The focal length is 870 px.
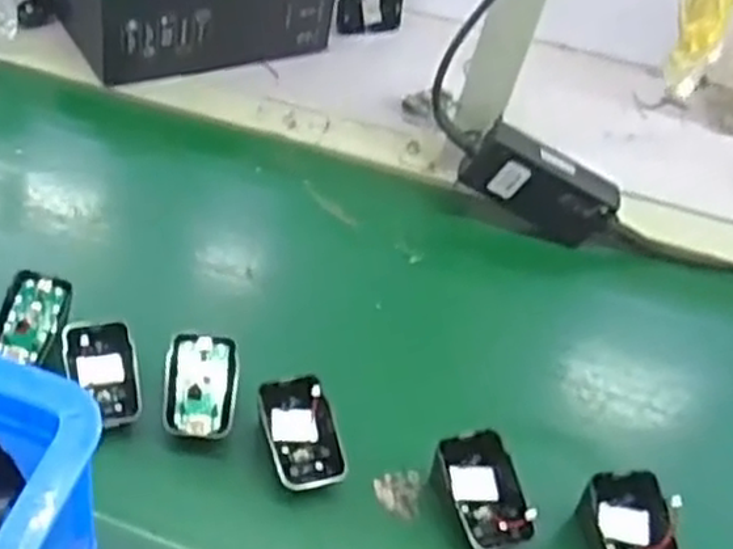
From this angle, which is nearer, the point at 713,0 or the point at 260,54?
the point at 713,0

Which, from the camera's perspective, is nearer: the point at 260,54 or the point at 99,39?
the point at 99,39

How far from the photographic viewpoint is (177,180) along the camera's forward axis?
72.8cm

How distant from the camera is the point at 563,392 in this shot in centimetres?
79.3

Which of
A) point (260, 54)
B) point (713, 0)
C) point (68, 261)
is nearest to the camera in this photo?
point (713, 0)

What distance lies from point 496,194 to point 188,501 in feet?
1.138

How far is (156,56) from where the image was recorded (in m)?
0.795

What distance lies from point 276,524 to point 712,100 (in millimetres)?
642

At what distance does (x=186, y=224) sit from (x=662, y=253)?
0.392 metres

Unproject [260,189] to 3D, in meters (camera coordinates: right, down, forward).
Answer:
(-0.091, -0.071, 0.730)

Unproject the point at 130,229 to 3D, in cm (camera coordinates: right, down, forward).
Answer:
(-19.1, -3.7, 68.6)

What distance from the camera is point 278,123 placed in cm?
79.6

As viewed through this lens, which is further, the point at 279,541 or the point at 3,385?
the point at 279,541

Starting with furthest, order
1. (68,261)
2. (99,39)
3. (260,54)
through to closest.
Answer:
1. (260,54)
2. (99,39)
3. (68,261)

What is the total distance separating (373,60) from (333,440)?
1.560 feet

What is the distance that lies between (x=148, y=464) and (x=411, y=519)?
6.63 inches

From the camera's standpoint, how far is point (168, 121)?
77.9 centimetres

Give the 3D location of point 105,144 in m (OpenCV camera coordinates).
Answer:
(-0.229, -0.115, 0.744)

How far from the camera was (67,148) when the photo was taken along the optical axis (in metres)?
0.732

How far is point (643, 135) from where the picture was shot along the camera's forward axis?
881mm

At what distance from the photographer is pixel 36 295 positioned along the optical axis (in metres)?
0.567

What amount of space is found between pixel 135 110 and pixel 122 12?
0.086m

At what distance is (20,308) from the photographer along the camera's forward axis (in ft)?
1.842
